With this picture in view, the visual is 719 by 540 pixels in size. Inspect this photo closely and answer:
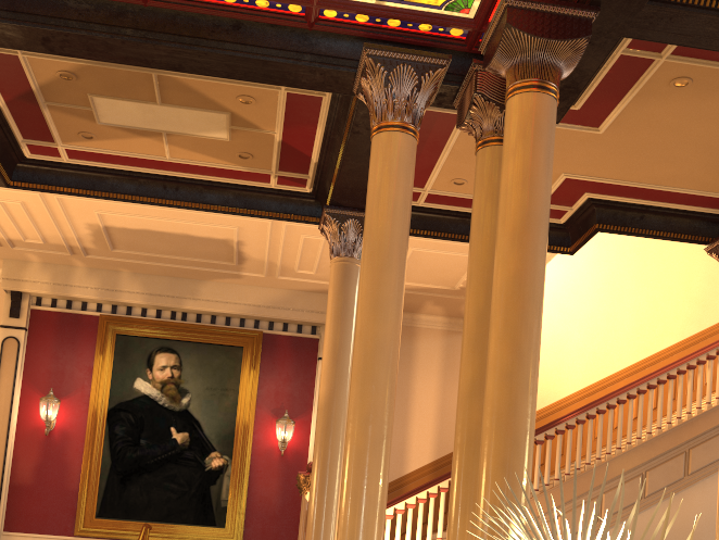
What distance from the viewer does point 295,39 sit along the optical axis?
25.8 ft

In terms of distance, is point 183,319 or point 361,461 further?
point 183,319

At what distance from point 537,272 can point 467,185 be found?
13.7 ft

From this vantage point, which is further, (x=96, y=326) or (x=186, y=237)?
(x=96, y=326)

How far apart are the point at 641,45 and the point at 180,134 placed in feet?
14.6

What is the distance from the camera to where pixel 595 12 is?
6.85 metres

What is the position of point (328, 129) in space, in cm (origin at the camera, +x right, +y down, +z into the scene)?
(-32, -128, 948)

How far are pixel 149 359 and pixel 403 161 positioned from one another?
8.49m

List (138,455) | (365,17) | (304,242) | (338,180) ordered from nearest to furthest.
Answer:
1. (365,17)
2. (338,180)
3. (304,242)
4. (138,455)

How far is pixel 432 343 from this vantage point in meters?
15.8

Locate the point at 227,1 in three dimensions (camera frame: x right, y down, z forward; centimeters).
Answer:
(-102, -195, 768)

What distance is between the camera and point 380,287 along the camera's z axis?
280 inches

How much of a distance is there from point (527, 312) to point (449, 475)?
544 centimetres

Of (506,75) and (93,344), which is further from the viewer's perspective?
(93,344)

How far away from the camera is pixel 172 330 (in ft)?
49.1

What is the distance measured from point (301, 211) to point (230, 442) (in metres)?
5.00

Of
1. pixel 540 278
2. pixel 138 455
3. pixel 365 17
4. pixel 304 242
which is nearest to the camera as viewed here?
pixel 540 278

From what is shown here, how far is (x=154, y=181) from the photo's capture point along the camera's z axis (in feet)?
35.8

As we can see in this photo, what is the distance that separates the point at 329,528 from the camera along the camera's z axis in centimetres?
963

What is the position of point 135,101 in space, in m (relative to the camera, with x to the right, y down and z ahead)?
(-2.10, -1.51, 9.31)

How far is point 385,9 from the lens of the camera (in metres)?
7.58

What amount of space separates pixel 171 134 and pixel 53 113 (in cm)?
112

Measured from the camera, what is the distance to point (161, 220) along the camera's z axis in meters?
12.5
